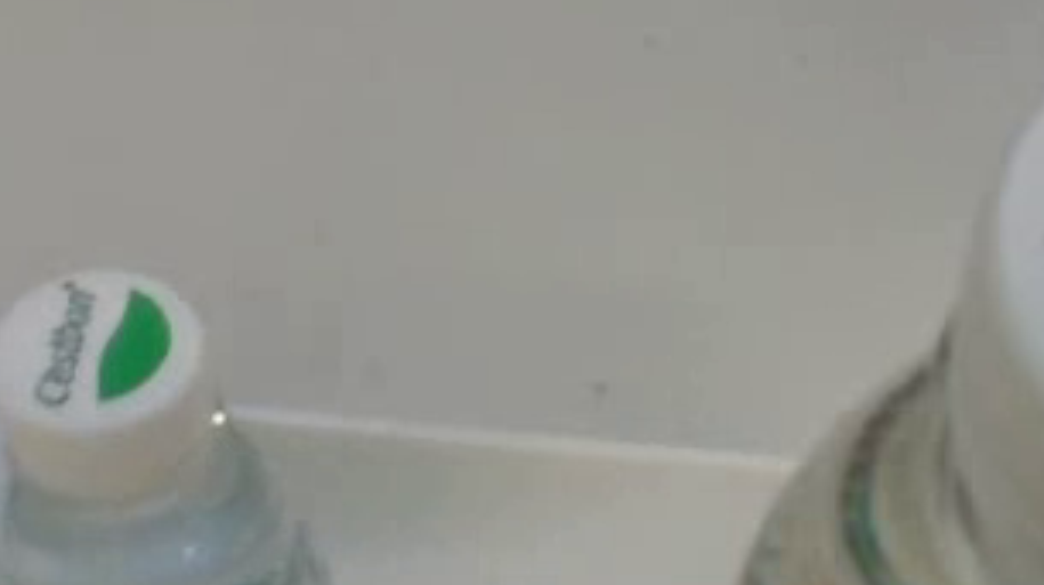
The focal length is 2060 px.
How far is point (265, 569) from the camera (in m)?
0.34
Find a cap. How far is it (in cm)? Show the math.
Position in the image: (94, 364)
Edge pixels: (75, 274), (130, 496)
Size in the image = sqrt((130 - 75)**2 + (496 - 274)**2) = 229 px
Physical size ~ 3.4 cm
Distance = focal length * physical size / size in the image = 2060 * 3.4 / 229 = 30.6 cm
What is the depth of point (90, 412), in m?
0.30
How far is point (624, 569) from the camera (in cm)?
47.5
